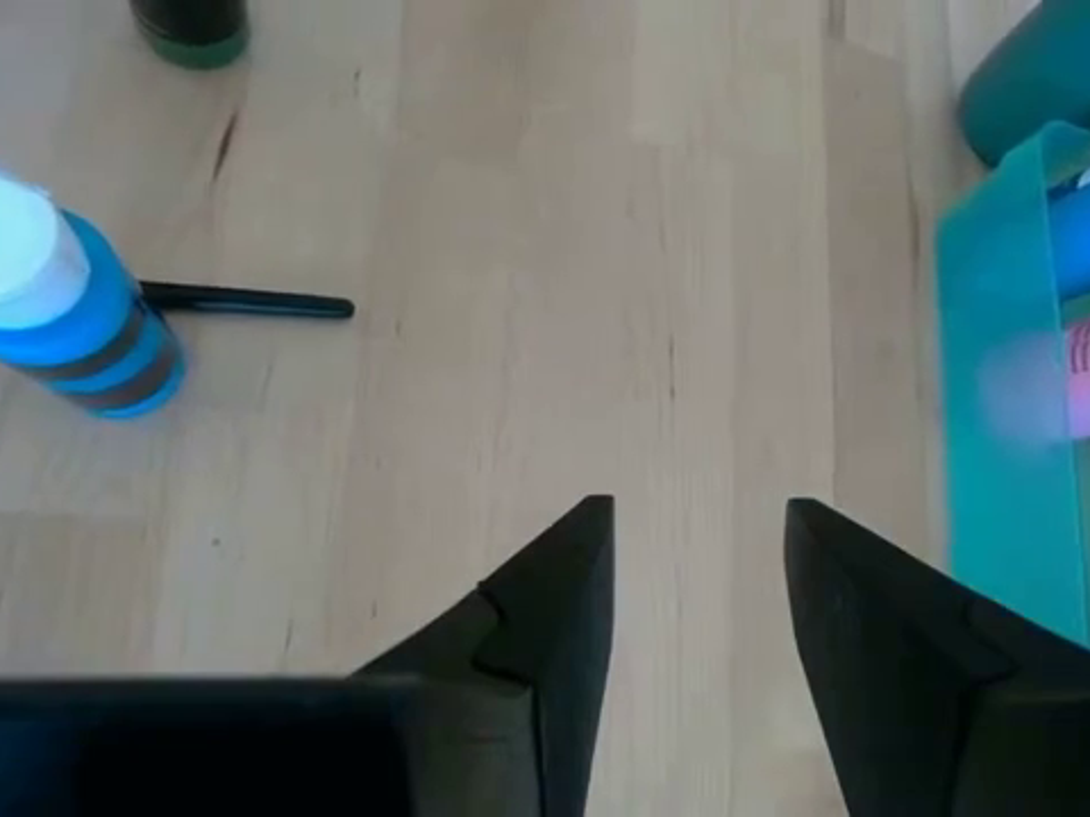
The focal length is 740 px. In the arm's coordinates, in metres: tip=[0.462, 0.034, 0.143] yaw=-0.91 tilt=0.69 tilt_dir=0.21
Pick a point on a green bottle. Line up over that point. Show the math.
Green bottle: pixel (196, 41)
Where the gripper would land: (514, 563)
Error right in the picture ≈ -0.115 m
Error up in the picture ≈ 0.160 m
Picture right, in the arm's axes = (cos(yaw), sin(yaw)) = (cos(-0.91), sin(-0.91)) = (0.614, -0.790)
Picture up, in the arm's axes = (-sin(yaw), cos(yaw)) = (0.790, 0.614)
Move = error right · picture right + error up · picture up = -0.115 · (0.614, -0.790) + 0.160 · (0.790, 0.614) = (0.056, 0.189) m
Target = tip + move = (0.462, 0.034) + (0.056, 0.189) = (0.518, 0.223) m
Distance to move = √(0.056² + 0.189²) = 0.197 m
Already lined up (within 0.02 m)? 0.197 ≥ 0.02, so no
